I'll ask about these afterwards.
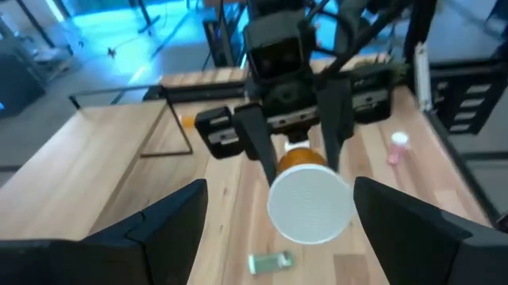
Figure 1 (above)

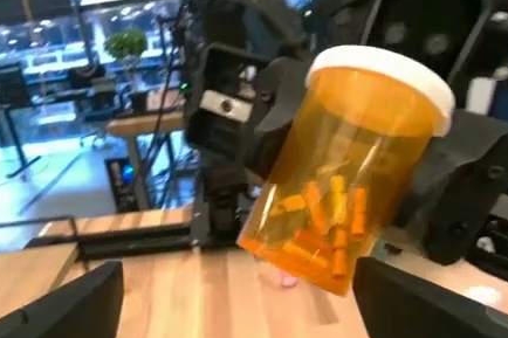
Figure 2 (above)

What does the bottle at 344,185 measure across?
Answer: 3.8 centimetres
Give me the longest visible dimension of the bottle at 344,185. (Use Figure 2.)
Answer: 6.9 centimetres
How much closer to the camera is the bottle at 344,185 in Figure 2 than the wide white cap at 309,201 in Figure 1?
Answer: 3.0 centimetres
